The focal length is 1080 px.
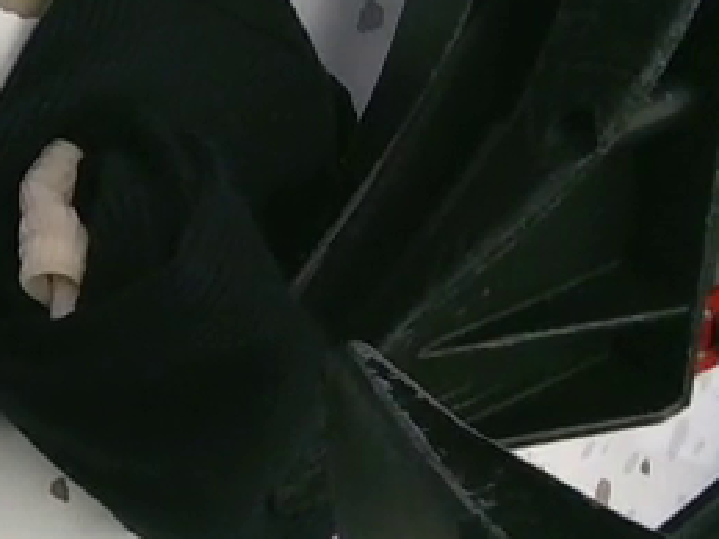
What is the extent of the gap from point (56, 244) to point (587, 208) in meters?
0.093

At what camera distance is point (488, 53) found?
195 millimetres

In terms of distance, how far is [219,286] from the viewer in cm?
16.0

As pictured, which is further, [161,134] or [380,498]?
[161,134]

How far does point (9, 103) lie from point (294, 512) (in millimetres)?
84

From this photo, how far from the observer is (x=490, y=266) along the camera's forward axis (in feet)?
0.622

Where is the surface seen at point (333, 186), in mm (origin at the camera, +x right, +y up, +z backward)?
(-6, 16, -213)

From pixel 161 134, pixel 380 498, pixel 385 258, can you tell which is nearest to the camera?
pixel 380 498

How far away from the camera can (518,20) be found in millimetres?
196

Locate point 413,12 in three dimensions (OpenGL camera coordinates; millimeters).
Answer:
(10, 48, -203)

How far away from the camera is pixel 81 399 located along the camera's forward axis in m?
0.164

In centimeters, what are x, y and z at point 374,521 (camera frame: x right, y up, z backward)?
(0.1, -2.7, -11.9)

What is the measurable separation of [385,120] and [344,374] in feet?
0.274

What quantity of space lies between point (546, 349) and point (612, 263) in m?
0.020

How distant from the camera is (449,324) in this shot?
0.630ft

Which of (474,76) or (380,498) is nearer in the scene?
(380,498)

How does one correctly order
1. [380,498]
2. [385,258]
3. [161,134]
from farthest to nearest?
[385,258] > [161,134] > [380,498]

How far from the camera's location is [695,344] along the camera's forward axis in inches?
8.02

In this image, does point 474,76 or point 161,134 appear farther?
point 474,76

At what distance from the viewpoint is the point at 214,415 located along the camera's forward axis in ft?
0.550

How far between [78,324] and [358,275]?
0.179ft

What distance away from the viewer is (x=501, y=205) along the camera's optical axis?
0.603 feet

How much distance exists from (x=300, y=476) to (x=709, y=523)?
36.3 centimetres
